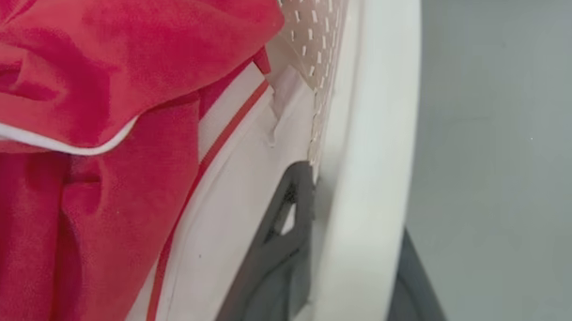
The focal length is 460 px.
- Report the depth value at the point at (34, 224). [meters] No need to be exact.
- approx. 0.19 meters
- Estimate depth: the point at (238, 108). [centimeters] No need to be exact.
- approx. 22 centimeters
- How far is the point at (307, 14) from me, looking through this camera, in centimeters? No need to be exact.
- approx. 19 centimeters
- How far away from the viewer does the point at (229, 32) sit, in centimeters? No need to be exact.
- approx. 19 centimeters
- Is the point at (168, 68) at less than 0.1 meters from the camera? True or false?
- false
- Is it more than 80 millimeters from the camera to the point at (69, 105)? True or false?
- true
